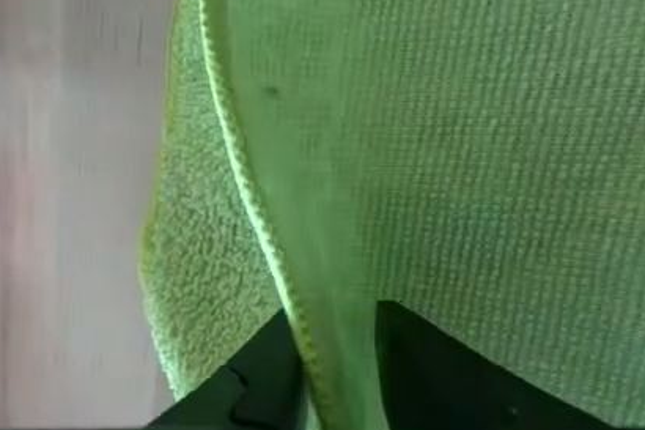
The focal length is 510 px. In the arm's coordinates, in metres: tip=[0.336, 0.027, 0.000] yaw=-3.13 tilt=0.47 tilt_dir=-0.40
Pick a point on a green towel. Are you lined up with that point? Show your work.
Green towel: pixel (482, 139)
Going straight down, the gripper lands at: (349, 326)
Error right in the image ≈ 0.024 m
Error up in the image ≈ 0.040 m
Image right, in the arm's axes = (cos(yaw), sin(yaw)) = (cos(-3.13), sin(-3.13)) = (-1.000, -0.012)
Image up, in the arm's axes = (-sin(yaw), cos(yaw)) = (0.012, -1.000)
Move = error right × image right + error up × image up = 0.024 × (-1.000, -0.012) + 0.040 × (0.012, -1.000) = (-0.024, -0.040) m
Target = tip + move = (0.336, 0.027) + (-0.024, -0.040) = (0.312, -0.013) m
Length of the move = √((-0.024)² + (-0.040)²) = 0.047 m
Lined up (within 0.02 m)? 0.047 ≥ 0.02, so no
